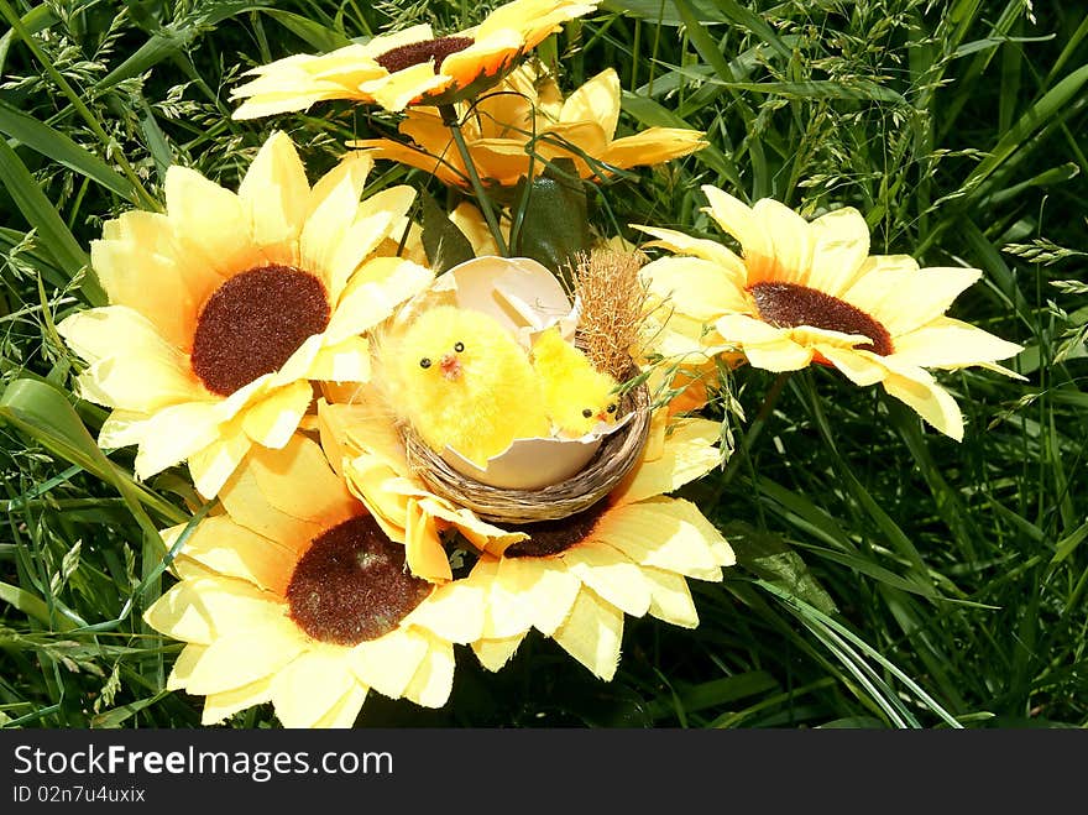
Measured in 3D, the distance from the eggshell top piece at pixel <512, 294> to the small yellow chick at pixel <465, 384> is 0.043 m.
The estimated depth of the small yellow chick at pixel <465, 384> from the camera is 0.426 m.
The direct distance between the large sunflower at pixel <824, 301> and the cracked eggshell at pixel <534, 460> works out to 0.093 m.
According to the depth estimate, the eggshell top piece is 0.461 m from the camera.
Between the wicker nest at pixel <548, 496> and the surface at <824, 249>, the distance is 0.110 m.
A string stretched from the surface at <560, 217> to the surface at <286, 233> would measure 0.073 m.
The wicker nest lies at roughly 0.431 m from the camera.
